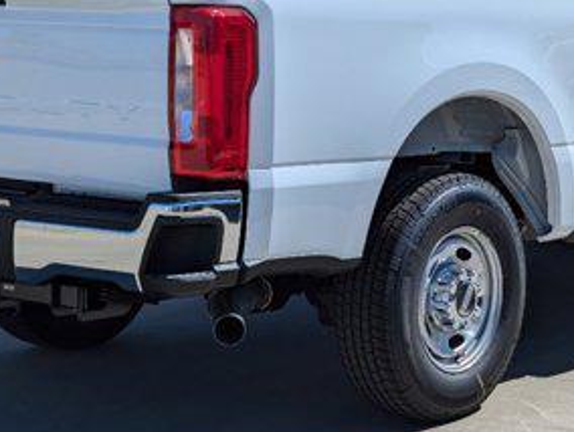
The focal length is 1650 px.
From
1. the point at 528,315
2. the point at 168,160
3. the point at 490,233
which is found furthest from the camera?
the point at 528,315

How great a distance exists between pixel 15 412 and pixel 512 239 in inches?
74.4

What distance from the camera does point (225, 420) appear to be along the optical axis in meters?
5.81

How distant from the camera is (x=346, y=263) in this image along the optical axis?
16.9ft

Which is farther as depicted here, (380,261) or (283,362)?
(283,362)

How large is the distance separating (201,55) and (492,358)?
178 cm

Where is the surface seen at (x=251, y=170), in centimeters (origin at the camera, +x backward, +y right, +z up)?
(-475, -10, 13)

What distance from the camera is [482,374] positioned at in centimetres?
574

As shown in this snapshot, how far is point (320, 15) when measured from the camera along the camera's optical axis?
192 inches

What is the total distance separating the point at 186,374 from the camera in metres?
6.49

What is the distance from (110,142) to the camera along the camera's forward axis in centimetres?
483

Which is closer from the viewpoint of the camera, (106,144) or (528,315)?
(106,144)

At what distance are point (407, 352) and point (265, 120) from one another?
1.06 metres

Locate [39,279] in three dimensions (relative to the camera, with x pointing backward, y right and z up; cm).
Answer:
(-492, -73, -19)

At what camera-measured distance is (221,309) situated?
4993 mm

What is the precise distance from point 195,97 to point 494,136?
1.60 m

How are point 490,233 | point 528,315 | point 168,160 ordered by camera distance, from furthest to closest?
point 528,315 > point 490,233 > point 168,160

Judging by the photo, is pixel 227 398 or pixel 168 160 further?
pixel 227 398

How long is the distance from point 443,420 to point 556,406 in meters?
0.50

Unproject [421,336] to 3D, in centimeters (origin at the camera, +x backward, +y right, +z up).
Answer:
(-546, 45, -40)

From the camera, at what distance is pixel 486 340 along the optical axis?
5788 mm

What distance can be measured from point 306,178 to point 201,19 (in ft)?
2.00

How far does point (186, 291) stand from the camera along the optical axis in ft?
15.4
